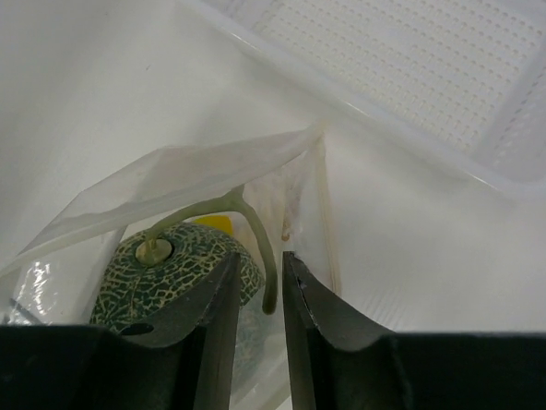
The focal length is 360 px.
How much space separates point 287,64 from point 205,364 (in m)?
0.244

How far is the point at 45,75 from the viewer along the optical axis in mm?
397

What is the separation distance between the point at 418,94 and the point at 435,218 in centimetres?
12.4

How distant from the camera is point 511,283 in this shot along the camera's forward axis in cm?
32.3

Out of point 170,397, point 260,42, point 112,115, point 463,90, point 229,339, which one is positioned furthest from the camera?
point 112,115

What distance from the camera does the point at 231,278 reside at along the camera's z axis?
0.117 meters

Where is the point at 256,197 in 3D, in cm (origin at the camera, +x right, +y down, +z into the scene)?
(-1.5, -0.7, 34.2)

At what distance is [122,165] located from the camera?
0.371 meters

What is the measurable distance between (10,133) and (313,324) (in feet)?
1.444

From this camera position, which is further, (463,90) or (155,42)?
(155,42)

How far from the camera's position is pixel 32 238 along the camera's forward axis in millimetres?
364

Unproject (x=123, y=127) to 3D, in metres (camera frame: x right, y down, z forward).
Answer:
(-0.158, -0.081, 0.379)

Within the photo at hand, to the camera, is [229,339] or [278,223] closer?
[229,339]

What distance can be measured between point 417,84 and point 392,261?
17.8 cm

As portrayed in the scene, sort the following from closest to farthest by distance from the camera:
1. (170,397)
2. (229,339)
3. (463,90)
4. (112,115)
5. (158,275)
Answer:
1. (170,397)
2. (229,339)
3. (158,275)
4. (463,90)
5. (112,115)

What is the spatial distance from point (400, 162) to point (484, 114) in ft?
0.309

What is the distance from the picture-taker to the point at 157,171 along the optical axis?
360mm

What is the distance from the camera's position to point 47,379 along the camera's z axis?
0.030 meters

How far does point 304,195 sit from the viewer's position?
0.352 meters

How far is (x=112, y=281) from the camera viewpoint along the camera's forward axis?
194 millimetres

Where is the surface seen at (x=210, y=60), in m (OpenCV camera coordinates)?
(-0.067, -0.154, 0.386)

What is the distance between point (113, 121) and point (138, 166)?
0.060 metres

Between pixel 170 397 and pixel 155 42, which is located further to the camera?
pixel 155 42
